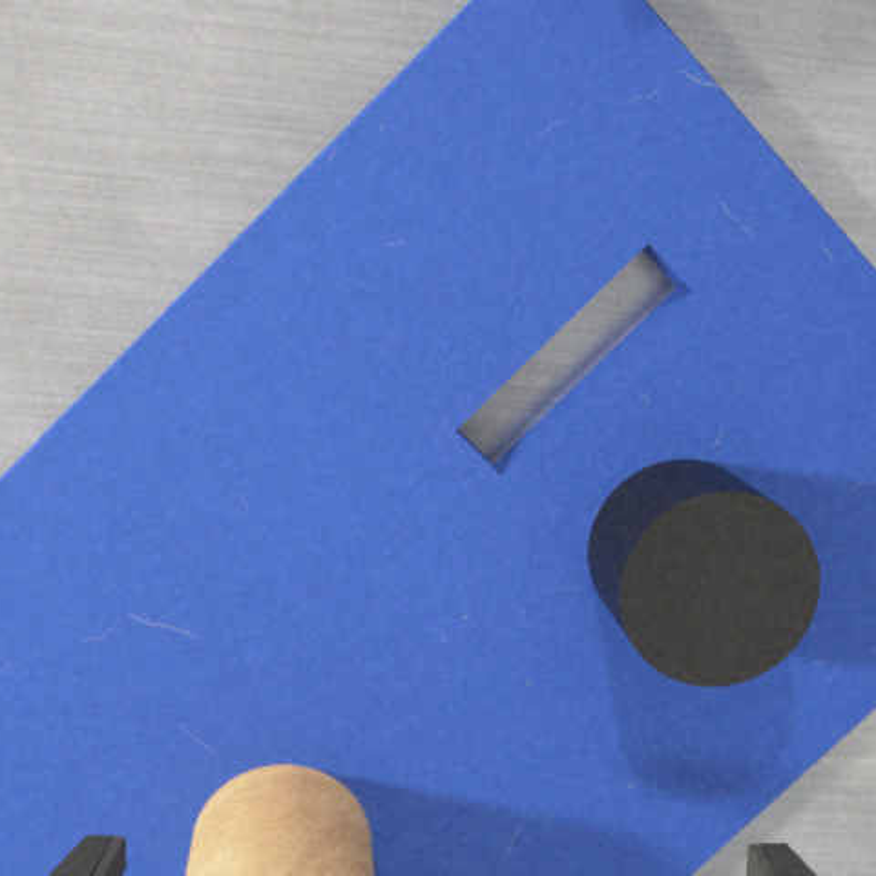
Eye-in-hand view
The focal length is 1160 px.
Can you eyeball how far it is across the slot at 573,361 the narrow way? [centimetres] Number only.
1.2
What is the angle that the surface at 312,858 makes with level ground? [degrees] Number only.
90
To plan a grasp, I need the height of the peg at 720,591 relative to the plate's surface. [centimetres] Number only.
2.3
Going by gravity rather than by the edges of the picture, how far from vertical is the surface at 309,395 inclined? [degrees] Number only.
90
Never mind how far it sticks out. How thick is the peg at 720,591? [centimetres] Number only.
3.4
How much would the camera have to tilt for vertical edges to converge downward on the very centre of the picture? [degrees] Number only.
14
